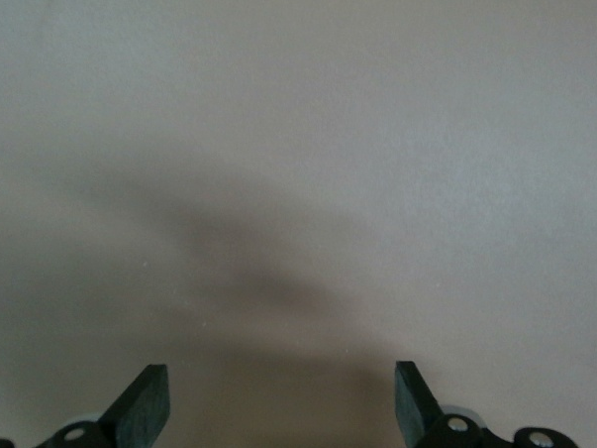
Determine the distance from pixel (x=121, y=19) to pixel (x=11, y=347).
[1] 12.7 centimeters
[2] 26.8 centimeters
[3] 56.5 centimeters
[2]
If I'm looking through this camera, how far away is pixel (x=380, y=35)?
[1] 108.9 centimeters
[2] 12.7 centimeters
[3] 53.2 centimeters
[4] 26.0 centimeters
[4]
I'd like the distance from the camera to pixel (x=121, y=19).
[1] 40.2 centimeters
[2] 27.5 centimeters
[2]
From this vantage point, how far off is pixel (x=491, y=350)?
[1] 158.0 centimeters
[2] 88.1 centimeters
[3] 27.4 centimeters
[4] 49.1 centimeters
[3]
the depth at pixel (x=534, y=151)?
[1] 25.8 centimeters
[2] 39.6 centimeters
[1]
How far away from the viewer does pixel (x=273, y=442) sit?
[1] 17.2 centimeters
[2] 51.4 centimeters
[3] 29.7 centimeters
[3]
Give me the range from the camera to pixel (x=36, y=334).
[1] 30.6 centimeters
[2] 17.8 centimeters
[1]
